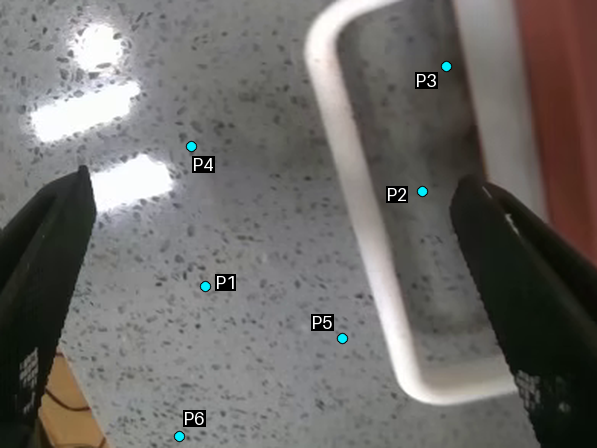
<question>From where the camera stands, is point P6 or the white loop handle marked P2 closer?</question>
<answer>The white loop handle marked P2.</answer>
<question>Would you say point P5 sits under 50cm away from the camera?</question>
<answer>Yes.</answer>
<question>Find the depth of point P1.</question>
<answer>~21.3cm.</answer>
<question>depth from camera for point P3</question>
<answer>~18.7cm.</answer>
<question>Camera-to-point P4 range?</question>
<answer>~19.0cm.</answer>
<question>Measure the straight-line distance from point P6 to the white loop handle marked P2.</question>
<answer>~16.3cm.</answer>
